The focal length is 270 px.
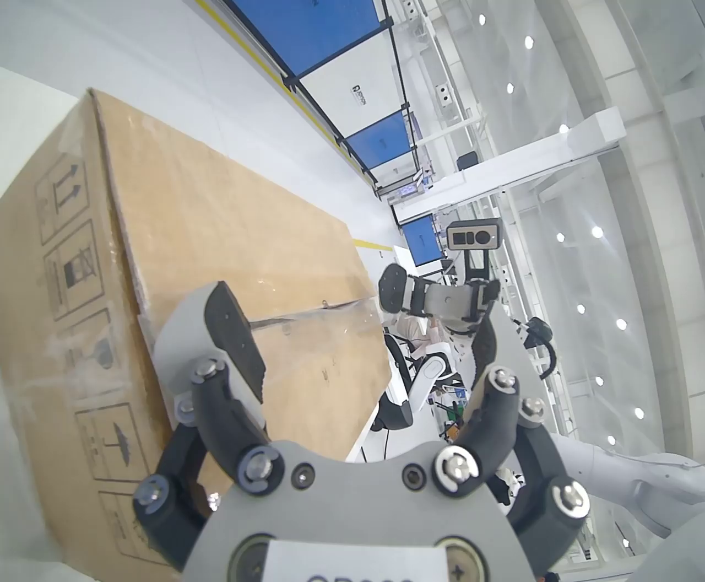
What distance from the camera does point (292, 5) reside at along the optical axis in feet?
5.998

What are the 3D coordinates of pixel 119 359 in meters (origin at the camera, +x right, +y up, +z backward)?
(-0.094, -0.026, -0.098)

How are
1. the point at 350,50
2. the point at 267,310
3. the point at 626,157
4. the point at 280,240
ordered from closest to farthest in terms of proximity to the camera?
the point at 267,310, the point at 280,240, the point at 350,50, the point at 626,157

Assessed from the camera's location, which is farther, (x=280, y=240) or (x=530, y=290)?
(x=530, y=290)

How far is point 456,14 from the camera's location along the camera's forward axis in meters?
6.236

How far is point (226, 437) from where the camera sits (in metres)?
0.062

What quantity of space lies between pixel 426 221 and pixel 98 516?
7.748m

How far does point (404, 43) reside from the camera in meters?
6.034

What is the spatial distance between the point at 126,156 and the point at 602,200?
801.3 centimetres

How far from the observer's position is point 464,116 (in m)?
6.885

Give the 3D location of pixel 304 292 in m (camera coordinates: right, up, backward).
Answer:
(-0.047, -0.001, -0.225)

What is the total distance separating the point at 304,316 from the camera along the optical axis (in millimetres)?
216

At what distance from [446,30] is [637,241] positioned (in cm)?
688.4

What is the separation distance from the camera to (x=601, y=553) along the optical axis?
5704mm

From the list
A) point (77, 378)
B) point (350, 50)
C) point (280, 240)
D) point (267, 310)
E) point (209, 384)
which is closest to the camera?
point (209, 384)

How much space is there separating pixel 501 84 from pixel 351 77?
606.0cm

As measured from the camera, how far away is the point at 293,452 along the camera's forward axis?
6.2cm

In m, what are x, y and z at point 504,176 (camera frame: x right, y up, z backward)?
(3.367, 2.695, -6.027)

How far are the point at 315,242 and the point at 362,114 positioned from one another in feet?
12.731

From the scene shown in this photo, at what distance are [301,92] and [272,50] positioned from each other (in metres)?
0.671

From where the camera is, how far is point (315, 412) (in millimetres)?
193

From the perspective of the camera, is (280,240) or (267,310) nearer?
(267,310)

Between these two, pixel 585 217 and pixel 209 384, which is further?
pixel 585 217
